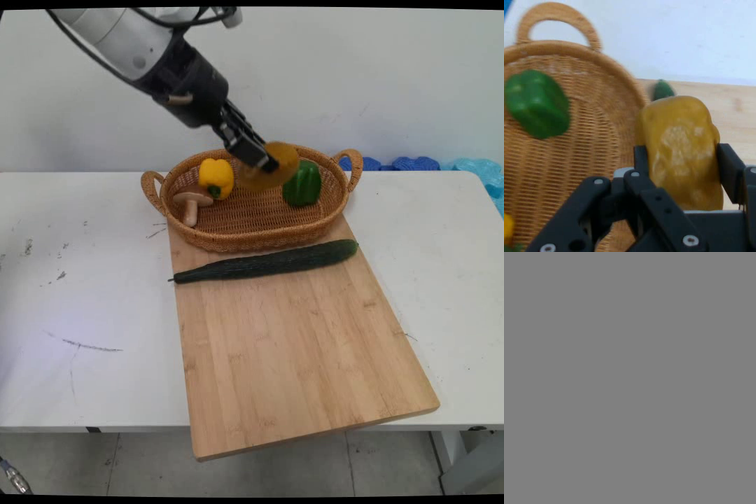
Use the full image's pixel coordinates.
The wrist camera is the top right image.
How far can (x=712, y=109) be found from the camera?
475 mm

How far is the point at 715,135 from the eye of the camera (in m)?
0.19

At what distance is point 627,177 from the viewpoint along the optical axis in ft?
0.47

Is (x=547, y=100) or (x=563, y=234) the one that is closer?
(x=563, y=234)

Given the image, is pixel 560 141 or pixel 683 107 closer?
pixel 683 107

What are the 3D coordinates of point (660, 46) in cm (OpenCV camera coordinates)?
(5.1, -13.2, 52.7)

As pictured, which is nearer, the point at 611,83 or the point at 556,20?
the point at 556,20

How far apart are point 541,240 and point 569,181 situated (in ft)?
1.07

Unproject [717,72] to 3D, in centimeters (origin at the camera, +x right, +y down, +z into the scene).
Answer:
(14.1, -8.6, 51.0)

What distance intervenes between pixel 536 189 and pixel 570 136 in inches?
3.30

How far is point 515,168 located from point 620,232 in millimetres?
162

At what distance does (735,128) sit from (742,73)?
0.10 metres

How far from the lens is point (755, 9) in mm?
562

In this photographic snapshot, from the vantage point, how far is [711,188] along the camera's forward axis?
0.580 feet

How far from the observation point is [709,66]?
51.5 cm

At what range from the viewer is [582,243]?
0.10m

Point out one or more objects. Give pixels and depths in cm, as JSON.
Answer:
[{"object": "green pepper", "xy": [537, 104], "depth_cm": 37.6}, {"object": "wicker basket", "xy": [593, 157], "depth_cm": 43.5}, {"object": "potato", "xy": [680, 149], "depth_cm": 17.7}, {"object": "long dark cucumber", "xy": [662, 89], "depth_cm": 44.4}]

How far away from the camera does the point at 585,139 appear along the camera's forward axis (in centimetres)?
44.4
